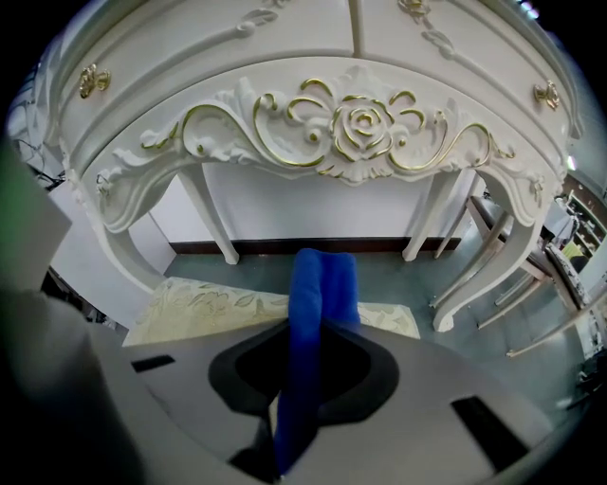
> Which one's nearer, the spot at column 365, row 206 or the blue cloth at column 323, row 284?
the blue cloth at column 323, row 284
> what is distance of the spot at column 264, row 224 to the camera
662 mm
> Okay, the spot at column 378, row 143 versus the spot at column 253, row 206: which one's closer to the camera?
the spot at column 378, row 143
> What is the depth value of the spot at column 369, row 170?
92 mm
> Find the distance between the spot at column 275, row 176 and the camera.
506 mm
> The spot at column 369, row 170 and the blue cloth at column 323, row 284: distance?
95 mm
